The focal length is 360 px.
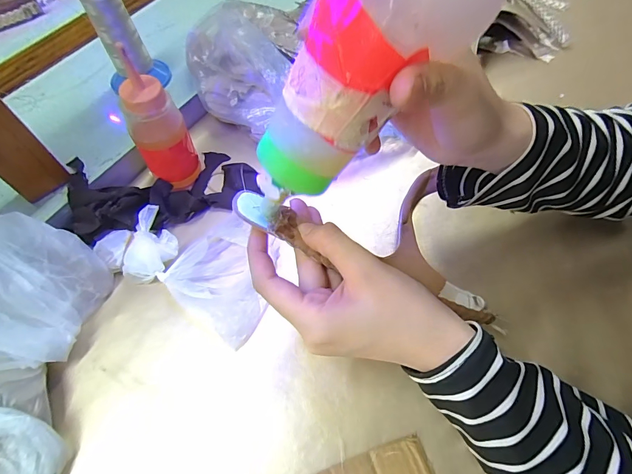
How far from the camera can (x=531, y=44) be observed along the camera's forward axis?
483 mm

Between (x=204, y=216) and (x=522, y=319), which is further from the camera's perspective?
(x=204, y=216)

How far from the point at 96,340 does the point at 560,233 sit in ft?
1.44

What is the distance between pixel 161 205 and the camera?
0.36m

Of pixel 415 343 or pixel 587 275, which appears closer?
pixel 415 343

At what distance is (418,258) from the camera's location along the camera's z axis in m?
0.32

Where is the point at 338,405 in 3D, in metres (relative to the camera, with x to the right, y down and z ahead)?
(0.017, 0.132, 0.284)

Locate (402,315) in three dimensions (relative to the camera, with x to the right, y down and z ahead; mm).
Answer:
(48, 44, 203)

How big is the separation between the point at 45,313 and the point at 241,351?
0.16m

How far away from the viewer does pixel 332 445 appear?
271mm

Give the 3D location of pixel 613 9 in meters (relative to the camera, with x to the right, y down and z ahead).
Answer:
(0.430, -0.329, 0.525)

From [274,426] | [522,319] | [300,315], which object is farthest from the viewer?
[522,319]

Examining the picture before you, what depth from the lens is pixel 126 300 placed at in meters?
0.33

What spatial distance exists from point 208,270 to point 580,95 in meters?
0.52

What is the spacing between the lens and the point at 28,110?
0.42 metres

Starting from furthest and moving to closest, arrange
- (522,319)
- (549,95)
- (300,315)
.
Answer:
(549,95)
(522,319)
(300,315)

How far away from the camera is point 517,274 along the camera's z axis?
13.25 inches

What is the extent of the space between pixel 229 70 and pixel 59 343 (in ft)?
1.01

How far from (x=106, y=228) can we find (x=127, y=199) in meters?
0.04

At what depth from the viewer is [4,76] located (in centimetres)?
43.2

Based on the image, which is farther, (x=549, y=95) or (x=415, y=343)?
(x=549, y=95)

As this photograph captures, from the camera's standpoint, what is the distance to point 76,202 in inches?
13.82

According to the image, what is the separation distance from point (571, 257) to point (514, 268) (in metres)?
0.06
